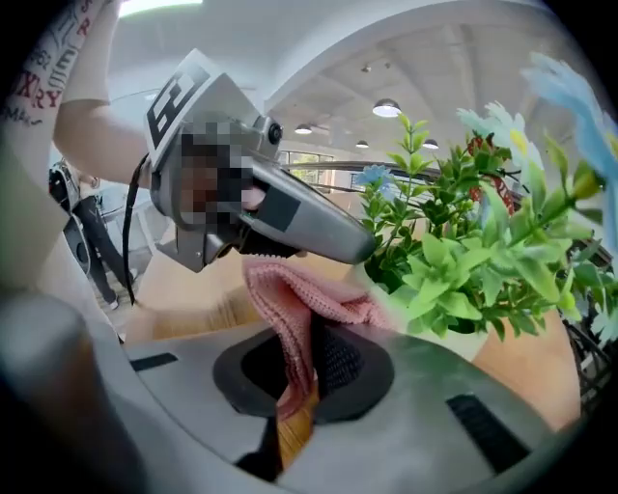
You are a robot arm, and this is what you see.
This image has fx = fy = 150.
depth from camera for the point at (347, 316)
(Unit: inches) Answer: 3.4 in
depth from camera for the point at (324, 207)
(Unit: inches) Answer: 2.8 in
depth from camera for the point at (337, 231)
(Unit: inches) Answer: 3.1 in
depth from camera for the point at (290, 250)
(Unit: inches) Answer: 4.8 in
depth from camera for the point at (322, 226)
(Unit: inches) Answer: 3.0 in
